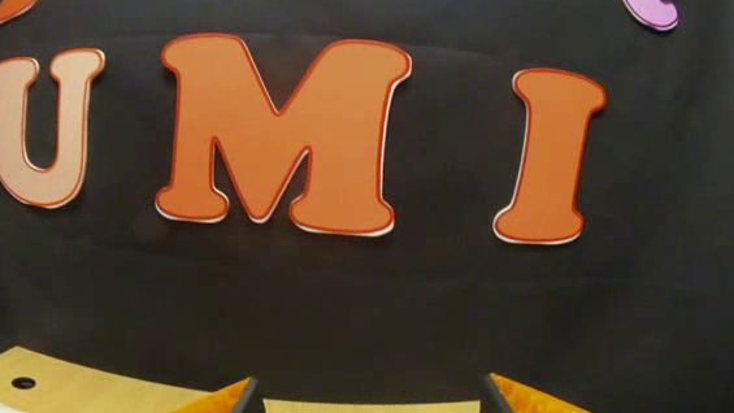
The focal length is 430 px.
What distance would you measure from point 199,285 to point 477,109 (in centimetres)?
50.5

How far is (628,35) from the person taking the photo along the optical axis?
56.7 cm

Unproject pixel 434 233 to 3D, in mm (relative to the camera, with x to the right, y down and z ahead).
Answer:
(98, 44, 594)

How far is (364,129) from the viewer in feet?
1.803

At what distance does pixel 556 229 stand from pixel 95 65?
2.590 ft

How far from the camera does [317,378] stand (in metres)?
0.645

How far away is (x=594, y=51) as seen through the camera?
0.566m

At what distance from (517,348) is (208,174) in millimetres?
605

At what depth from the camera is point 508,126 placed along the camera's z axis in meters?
0.574

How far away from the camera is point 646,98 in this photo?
0.587m

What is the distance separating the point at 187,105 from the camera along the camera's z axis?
1.733 ft

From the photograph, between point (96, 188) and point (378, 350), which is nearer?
point (96, 188)

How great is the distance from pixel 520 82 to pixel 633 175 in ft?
0.918

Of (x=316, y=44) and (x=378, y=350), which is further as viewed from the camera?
(x=378, y=350)

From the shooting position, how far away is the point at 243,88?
1.735 ft

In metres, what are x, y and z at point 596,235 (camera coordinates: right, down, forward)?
(0.388, 0.057, 0.625)

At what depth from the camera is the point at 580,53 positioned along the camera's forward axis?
564mm

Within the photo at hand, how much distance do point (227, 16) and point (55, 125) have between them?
35.2 cm

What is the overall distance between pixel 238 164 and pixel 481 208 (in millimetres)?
353

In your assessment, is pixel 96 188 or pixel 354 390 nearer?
pixel 96 188

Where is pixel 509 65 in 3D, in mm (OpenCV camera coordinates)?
(211, -236, 557)
